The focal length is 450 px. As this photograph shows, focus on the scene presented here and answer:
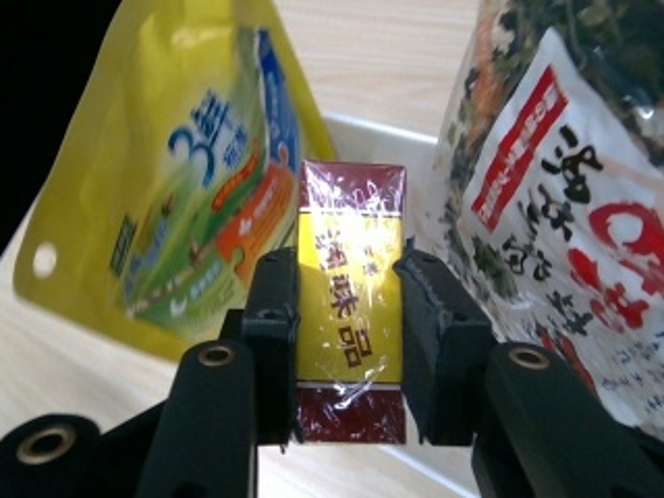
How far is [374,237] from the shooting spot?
10.6 centimetres

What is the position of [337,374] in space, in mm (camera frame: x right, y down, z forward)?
(1, 27, 96)

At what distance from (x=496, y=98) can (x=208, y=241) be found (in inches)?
4.36

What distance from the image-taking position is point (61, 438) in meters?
0.056

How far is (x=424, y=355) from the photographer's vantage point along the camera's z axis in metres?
0.083

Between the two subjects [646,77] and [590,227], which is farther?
[590,227]

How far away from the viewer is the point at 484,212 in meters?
0.182

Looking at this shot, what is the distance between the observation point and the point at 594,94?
0.111 meters

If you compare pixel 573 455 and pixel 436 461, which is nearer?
pixel 573 455

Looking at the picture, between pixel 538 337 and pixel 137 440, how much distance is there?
0.545ft

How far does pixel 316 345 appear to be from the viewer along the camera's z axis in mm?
97

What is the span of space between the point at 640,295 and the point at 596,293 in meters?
0.015

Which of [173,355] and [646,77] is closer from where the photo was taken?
[646,77]

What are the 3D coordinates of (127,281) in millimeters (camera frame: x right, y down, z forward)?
(-65, 10, 139)

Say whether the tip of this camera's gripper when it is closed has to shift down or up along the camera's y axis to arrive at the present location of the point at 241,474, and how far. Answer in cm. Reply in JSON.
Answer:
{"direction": "down", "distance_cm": 1.8}

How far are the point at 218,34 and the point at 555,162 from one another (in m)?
0.114

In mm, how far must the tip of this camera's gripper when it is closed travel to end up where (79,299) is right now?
72

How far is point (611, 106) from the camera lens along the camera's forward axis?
0.109m

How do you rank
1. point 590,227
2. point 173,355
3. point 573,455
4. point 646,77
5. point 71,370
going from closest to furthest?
point 573,455 < point 646,77 < point 590,227 < point 173,355 < point 71,370

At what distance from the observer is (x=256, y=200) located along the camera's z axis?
18.9 centimetres

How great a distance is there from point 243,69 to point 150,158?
0.175ft

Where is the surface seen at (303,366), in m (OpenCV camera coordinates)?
(-0.006, 0.025, 0.096)

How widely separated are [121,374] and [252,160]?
23.9cm

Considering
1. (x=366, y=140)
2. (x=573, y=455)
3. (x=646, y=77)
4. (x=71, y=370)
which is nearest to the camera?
(x=573, y=455)

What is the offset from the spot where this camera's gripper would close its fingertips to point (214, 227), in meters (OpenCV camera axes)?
(-0.046, -0.015, 0.059)

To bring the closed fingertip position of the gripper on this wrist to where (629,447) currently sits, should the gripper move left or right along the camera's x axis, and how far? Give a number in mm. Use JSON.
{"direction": "right", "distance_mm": 33}

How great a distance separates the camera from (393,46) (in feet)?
1.194
